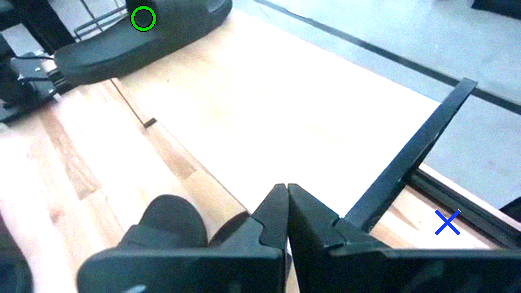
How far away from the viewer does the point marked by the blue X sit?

approx. 32.8 cm

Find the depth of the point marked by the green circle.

approx. 32.9 cm

